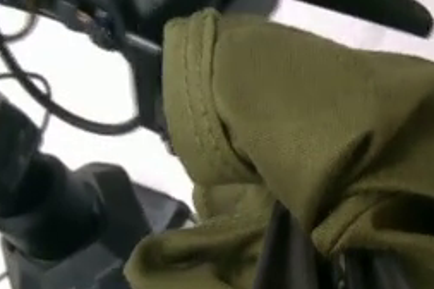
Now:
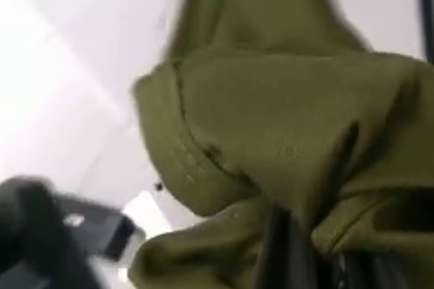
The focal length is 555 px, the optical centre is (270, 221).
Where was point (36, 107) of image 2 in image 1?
[103, 93]
